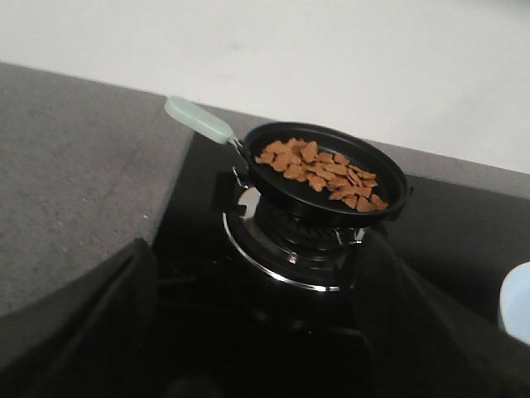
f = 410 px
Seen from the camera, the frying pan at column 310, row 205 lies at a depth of 0.325 metres.
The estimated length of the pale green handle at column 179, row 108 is 0.067 metres.
